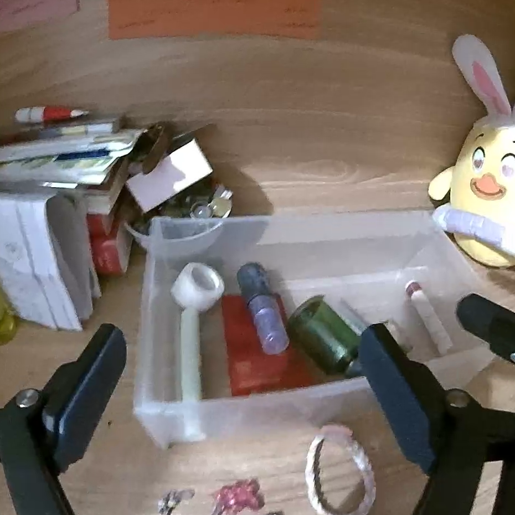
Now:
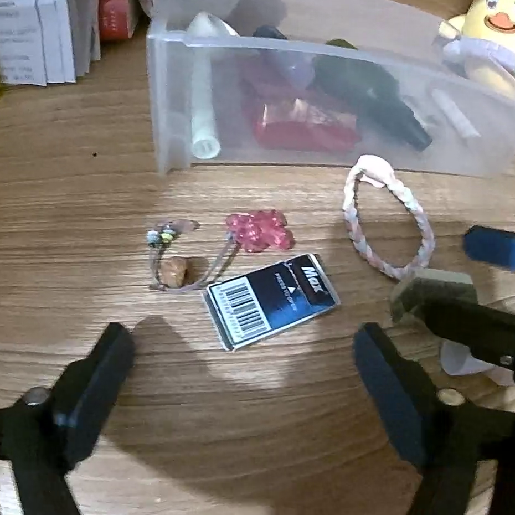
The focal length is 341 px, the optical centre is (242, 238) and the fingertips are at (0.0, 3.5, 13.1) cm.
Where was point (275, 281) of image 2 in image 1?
out of view
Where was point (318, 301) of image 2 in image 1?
out of view
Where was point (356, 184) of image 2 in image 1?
[317, 451]
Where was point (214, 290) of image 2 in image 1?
out of view
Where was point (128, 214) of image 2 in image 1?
[140, 481]
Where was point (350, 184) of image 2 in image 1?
[312, 451]
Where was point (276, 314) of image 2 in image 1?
out of view
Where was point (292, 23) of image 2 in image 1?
[271, 255]
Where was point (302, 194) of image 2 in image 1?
[272, 461]
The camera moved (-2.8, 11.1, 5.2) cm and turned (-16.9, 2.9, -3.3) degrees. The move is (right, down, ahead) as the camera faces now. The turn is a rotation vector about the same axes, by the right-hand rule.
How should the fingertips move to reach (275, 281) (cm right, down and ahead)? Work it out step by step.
Match in image 1: out of view, so can't triangulate
Estimated depth ≈ 13.7 cm
Right of the camera = (x − centre x) × depth / focal length = (275 − 242) × 13.7 / 341 = 1.3 cm
Down from the camera = (y − centre y) × depth / focal length = (281 − 238) × 13.7 / 341 = 1.7 cm
From the fingertips = (right, down, depth) − fingertips = (1.3, 1.7, 13.7) − (0.0, 3.5, 13.1) = (1.3, -1.8, 0.6) cm
Between the fingers? maybe
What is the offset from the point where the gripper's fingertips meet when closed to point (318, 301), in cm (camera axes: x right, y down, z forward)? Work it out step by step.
Match in image 1: out of view, so can't triangulate
Estimated depth ≈ 13.4 cm
Right of the camera = (x − centre x) × depth / focal length = (318 − 242) × 13.4 / 341 = 3.0 cm
Down from the camera = (y − centre y) × depth / focal length = (301 − 238) × 13.4 / 341 = 2.5 cm
From the fingertips = (right, down, depth) − fingertips = (3.0, 2.5, 13.4) − (0.0, 3.5, 13.1) = (3.0, -1.0, 0.3) cm
Between the fingers? maybe
